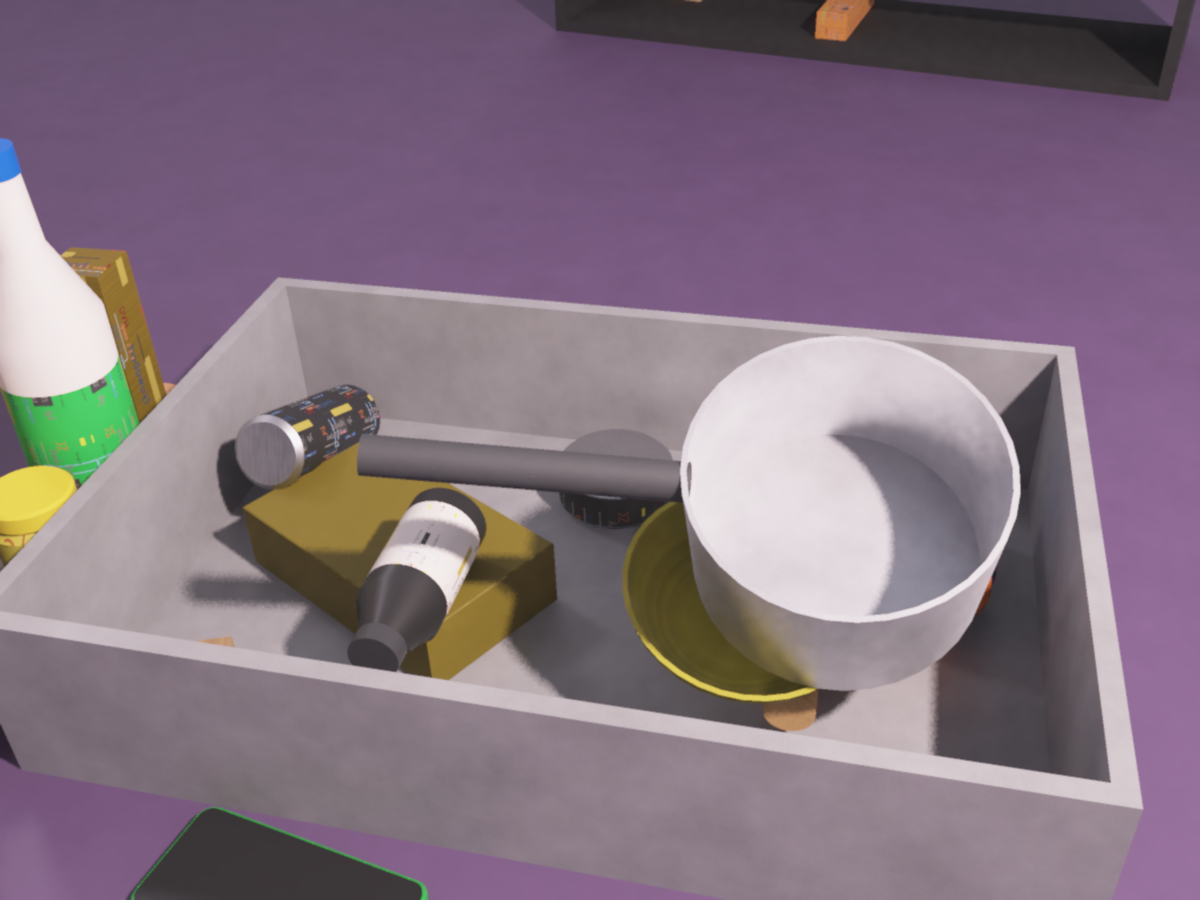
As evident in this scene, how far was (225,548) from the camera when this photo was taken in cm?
88.8

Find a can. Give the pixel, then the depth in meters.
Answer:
(304,435), 0.853 meters

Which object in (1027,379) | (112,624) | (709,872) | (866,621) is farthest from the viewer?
(1027,379)

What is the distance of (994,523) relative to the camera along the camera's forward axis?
2.155 ft

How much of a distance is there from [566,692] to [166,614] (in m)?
0.283

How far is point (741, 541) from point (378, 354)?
39.3cm

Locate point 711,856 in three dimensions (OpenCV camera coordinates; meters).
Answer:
(0.057, 0.207, 0.627)

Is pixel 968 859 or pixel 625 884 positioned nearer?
pixel 968 859

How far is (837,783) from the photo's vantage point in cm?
57.4

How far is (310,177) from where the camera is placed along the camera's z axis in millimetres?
1443

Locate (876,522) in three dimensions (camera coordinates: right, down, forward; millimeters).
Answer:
(160, 42, 713)

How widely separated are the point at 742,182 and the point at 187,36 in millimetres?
1009

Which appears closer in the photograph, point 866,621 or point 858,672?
point 866,621

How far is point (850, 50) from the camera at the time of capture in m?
1.708

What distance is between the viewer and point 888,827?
0.584m

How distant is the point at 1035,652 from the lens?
2.557ft

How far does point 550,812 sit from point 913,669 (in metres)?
0.206

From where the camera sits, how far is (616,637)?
2.630 ft
